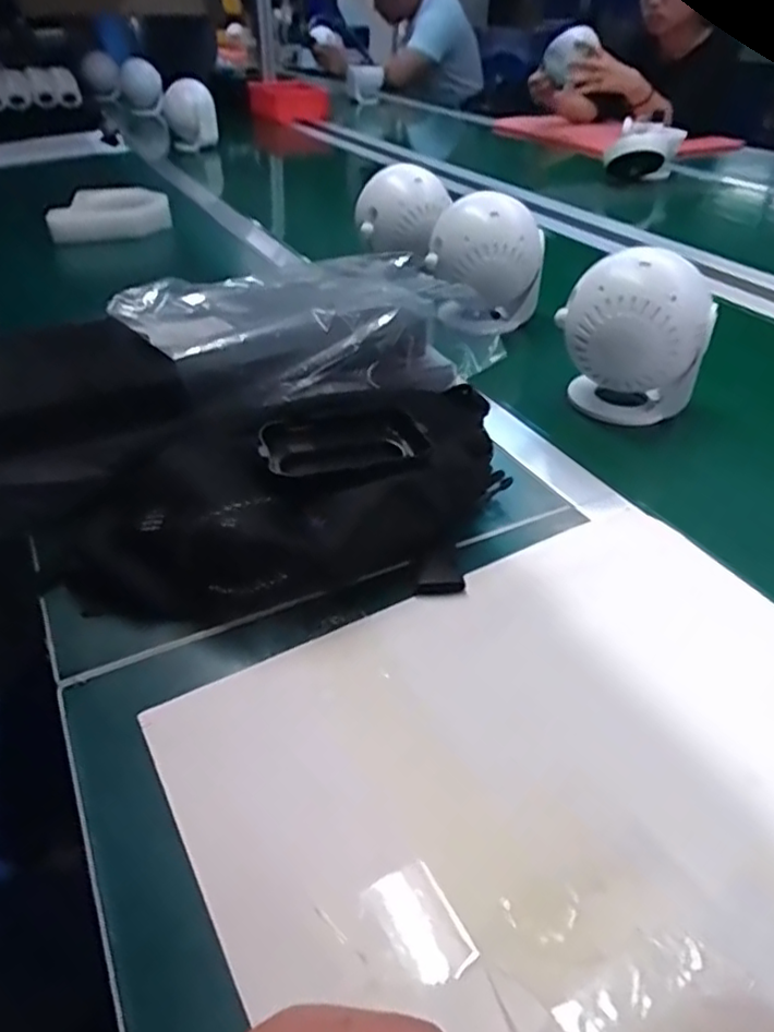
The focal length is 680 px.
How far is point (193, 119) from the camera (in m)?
1.44
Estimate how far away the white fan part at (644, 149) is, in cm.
130.9
